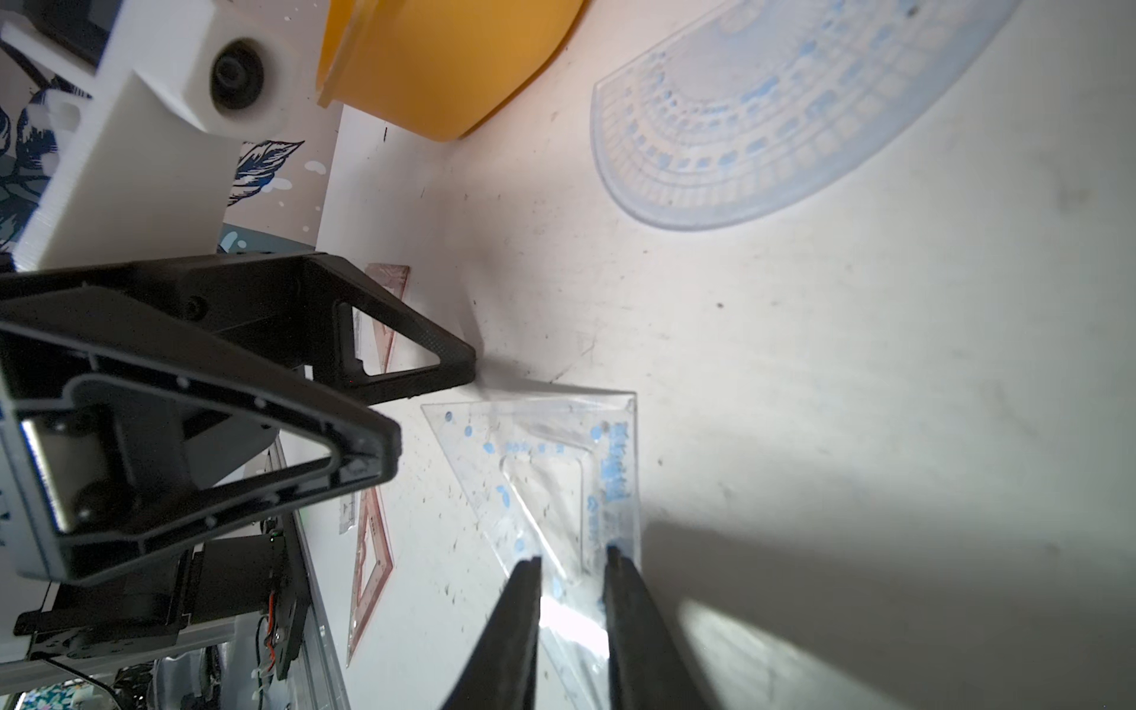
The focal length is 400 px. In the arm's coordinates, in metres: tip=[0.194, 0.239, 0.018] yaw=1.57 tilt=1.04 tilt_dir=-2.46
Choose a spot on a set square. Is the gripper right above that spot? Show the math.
Set square: at (615, 486)
Spot straight below the gripper: (606, 570)
Error right in the picture ≈ 0.005 m
Error up in the picture ≈ 0.019 m
Picture right, in the arm's axes = (cos(yaw), sin(yaw)) = (cos(1.57), sin(1.57)) = (0.001, 1.000)
Picture up, in the arm's axes = (-sin(yaw), cos(yaw)) = (-1.000, 0.001)
Move = error right × picture right + error up × picture up = 0.005 × (0.001, 1.000) + 0.019 × (-1.000, 0.001) = (-0.019, 0.005) m
New position = tip + move = (0.194, 0.239) + (-0.019, 0.005) = (0.175, 0.244) m
Length of the move = √((-0.019)² + 0.005²) = 0.01965 m
Lined up (within 0.02 m)? 0.01965 < 0.02, so yes
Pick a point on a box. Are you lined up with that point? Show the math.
Box: at (442, 67)
Spot straight below the gripper: (606, 570)
Error right in the picture ≈ -0.049 m
Error up in the picture ≈ 0.165 m
Picture right, in the arm's axes = (cos(yaw), sin(yaw)) = (cos(1.57), sin(1.57)) = (0.001, 1.000)
Picture up, in the arm's axes = (-sin(yaw), cos(yaw)) = (-1.000, 0.001)
Move = error right × picture right + error up × picture up = -0.049 × (0.001, 1.000) + 0.165 × (-1.000, 0.001) = (-0.165, -0.049) m
New position = tip + move = (0.194, 0.239) + (-0.165, -0.049) = (0.029, 0.190) m
Length of the move = √((-0.165)² + (-0.049)²) = 0.172 m
Lined up (within 0.02 m)? 0.172 ≥ 0.02, so no
